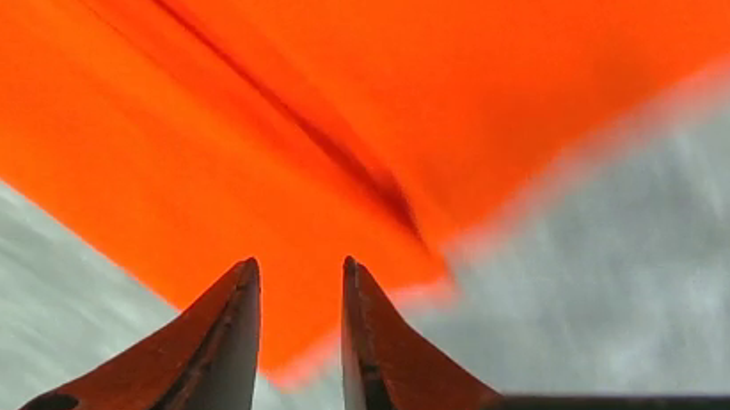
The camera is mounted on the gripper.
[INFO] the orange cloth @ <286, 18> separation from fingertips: 9.4 centimeters
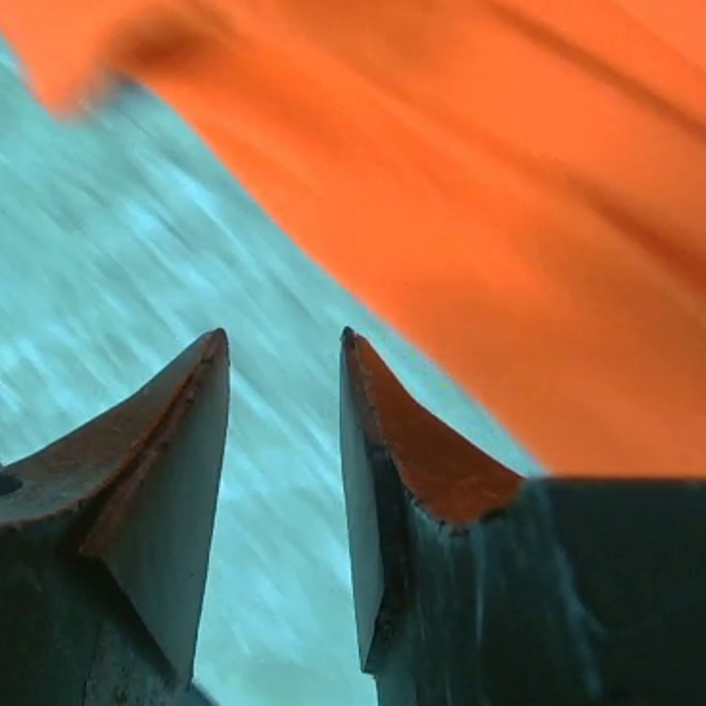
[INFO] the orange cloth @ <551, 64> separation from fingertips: 8.0 centimeters
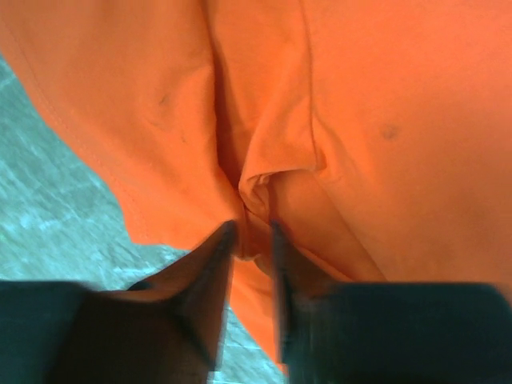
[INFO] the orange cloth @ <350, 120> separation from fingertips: 6.7 centimeters
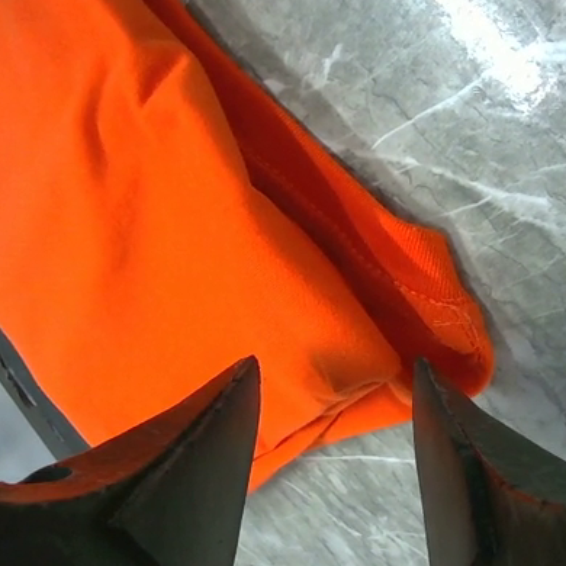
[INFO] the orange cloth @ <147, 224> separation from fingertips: 8.5 centimeters
